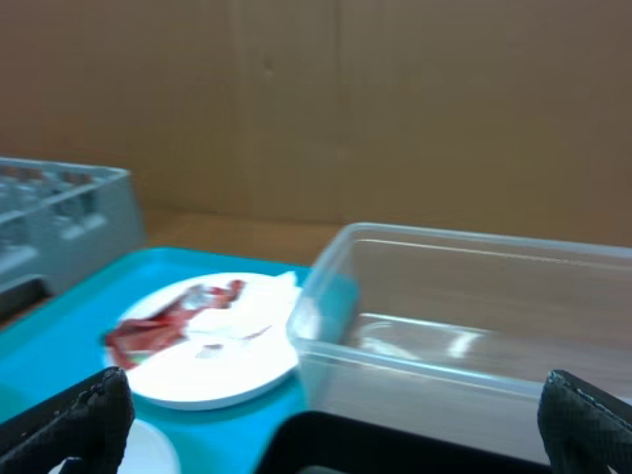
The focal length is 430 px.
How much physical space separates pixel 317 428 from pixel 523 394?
0.415 feet

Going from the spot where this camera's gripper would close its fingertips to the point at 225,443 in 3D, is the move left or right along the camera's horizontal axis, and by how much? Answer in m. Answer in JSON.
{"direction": "left", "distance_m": 0.067}

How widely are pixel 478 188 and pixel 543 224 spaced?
101 mm

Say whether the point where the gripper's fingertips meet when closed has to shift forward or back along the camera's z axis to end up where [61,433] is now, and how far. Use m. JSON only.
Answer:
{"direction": "back", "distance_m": 0.021}

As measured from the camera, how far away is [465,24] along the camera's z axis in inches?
19.50

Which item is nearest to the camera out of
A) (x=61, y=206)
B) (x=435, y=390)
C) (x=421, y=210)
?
(x=435, y=390)

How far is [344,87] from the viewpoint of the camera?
570 mm

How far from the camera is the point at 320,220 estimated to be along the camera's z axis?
67.0 cm

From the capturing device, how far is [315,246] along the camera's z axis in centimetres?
59.8

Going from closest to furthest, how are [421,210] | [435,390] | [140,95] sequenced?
[435,390] → [421,210] → [140,95]

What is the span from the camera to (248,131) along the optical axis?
63.9cm

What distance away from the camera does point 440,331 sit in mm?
410

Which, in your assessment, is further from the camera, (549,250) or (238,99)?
(238,99)

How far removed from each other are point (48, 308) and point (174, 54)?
387 mm

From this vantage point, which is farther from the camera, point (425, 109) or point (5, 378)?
point (425, 109)

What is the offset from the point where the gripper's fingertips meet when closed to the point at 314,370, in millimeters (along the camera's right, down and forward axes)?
(-5, 50, 174)

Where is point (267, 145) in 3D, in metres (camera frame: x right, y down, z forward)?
(-0.071, -0.137, 0.641)

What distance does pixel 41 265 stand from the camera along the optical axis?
48.1 centimetres

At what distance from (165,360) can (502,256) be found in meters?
0.31

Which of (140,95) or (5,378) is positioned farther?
(140,95)

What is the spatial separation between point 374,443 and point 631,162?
0.48 meters

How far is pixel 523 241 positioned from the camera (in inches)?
14.66

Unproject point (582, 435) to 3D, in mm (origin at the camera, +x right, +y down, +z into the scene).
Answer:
(50, 37, 77)

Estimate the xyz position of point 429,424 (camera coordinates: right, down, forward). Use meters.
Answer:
(0.070, 0.116, 0.260)

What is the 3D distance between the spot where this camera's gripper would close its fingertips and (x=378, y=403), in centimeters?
18.7

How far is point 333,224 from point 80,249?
342 millimetres

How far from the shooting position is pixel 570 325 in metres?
0.38
